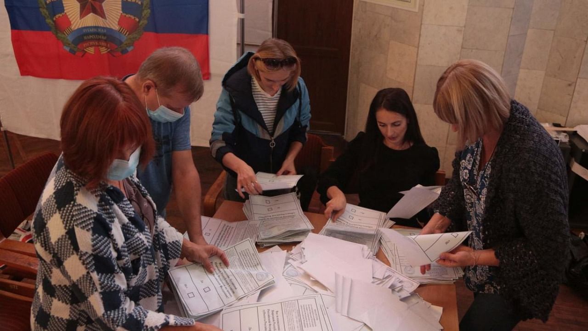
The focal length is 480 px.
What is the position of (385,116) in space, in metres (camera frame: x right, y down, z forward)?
(0.45, -0.24, 2.34)

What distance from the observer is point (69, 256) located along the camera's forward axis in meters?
1.06

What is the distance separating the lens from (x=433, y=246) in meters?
1.56

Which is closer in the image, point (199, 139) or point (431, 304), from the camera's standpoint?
point (431, 304)

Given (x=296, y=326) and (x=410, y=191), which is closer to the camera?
(x=296, y=326)

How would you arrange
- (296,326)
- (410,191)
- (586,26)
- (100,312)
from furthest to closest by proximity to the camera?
(586,26) → (410,191) → (296,326) → (100,312)

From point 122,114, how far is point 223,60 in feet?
8.18

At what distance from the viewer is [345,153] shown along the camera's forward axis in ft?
8.36

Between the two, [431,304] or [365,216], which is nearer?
[431,304]

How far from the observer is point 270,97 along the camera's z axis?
2346 millimetres

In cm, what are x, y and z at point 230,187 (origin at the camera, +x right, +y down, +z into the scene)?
(-33, 12, 249)

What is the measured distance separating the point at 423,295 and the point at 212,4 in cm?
248

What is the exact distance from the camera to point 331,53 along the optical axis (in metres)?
5.17

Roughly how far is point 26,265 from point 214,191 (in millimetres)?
892

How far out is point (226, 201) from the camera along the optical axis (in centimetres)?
229

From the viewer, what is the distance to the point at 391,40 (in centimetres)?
412

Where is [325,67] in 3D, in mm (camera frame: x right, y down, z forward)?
(345, -1074, 5250)

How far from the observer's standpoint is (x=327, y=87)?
17.5 ft

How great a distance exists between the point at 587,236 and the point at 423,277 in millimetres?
2072

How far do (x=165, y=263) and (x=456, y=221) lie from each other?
3.86 feet

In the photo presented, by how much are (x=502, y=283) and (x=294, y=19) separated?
13.3ft

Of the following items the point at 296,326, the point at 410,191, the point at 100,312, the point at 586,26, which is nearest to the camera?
the point at 100,312

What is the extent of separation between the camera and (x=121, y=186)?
4.33ft
